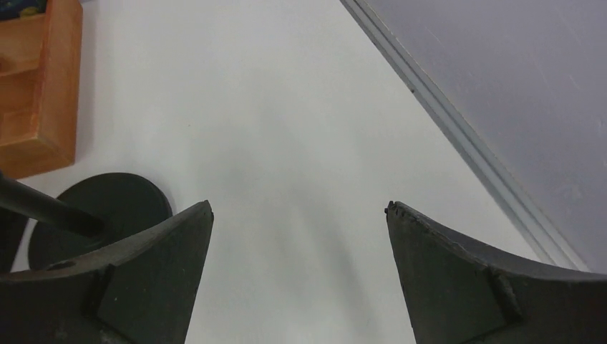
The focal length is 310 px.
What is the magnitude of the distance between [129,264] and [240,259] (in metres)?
0.182

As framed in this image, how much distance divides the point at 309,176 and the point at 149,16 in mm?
322

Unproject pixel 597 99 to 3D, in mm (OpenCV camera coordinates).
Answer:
(220, -54, 229)

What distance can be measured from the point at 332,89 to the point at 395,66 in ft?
0.310

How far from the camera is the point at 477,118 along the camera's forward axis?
0.339 meters

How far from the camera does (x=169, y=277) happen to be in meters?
0.102

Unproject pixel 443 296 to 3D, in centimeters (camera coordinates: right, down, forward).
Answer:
(4.2, 3.6, 9.1)

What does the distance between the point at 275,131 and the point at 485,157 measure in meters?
0.220

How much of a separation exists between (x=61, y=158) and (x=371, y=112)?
0.306 meters

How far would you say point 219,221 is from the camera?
0.271 metres

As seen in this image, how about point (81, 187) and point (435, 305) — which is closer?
point (435, 305)

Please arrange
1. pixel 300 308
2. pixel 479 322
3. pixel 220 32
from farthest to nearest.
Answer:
pixel 220 32, pixel 300 308, pixel 479 322

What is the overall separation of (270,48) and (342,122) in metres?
0.138

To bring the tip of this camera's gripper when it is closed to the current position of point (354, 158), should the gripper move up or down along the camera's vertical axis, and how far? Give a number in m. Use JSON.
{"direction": "up", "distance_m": 0.030}

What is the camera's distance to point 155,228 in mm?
108

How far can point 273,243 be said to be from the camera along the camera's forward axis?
260 millimetres

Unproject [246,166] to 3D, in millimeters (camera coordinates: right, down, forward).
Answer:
(-53, -6, 296)

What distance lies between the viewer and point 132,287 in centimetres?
8.0

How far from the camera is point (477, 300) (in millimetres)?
73

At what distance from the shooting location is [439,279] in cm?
9.3

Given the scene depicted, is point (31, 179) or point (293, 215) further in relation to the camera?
point (31, 179)

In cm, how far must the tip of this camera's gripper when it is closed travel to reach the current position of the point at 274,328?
12.8

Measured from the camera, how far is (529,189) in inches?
12.04

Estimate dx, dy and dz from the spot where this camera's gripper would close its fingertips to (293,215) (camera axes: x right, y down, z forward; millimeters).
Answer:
(-6, 20, 122)

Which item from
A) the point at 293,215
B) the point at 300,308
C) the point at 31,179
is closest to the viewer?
the point at 300,308

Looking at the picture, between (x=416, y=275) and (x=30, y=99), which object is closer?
(x=416, y=275)

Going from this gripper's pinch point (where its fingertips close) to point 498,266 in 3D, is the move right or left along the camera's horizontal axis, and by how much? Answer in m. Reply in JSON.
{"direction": "right", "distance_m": 0.047}
